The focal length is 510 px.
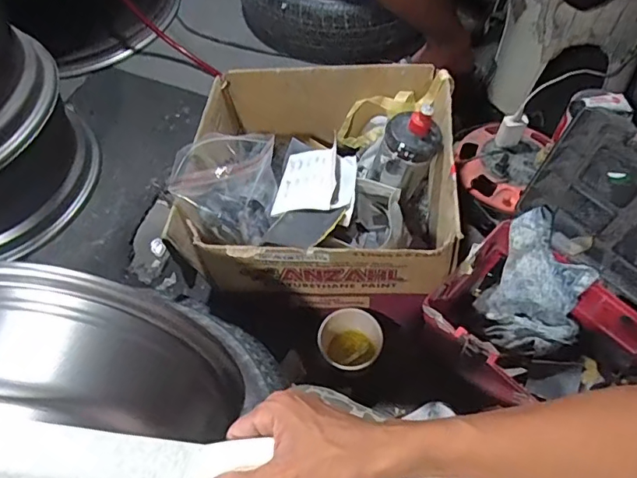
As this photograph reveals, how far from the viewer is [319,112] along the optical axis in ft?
2.834

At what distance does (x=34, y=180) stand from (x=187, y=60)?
16.53 inches

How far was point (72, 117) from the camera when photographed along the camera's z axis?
3.471ft

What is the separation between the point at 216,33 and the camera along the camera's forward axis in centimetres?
120.0

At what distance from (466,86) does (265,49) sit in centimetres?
45.9

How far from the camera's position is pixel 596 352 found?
0.757 metres

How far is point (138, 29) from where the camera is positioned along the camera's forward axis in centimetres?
115.4

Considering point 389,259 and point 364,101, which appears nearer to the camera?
point 389,259

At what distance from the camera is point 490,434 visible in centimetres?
36.7

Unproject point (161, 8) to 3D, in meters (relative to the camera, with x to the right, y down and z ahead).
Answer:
(-0.378, -0.556, 1.237)

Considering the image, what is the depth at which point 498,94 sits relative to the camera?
41.99 inches

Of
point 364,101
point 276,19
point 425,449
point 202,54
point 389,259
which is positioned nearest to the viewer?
point 425,449

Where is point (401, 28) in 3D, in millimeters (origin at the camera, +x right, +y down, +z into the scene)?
(171, -434, 1058)

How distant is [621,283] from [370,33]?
0.688m

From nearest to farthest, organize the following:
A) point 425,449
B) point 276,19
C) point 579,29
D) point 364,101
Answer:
point 425,449 < point 364,101 < point 579,29 < point 276,19

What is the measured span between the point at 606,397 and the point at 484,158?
1.857ft

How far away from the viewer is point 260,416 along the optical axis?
39.1 cm

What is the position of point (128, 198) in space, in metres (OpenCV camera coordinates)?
(-0.372, -0.078, 1.005)

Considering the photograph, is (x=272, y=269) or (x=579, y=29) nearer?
(x=272, y=269)

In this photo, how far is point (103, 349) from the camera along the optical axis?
45.7cm

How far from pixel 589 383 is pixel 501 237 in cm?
24.8

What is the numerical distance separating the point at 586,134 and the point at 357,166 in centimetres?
32.0

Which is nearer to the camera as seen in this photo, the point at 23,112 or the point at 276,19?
the point at 23,112
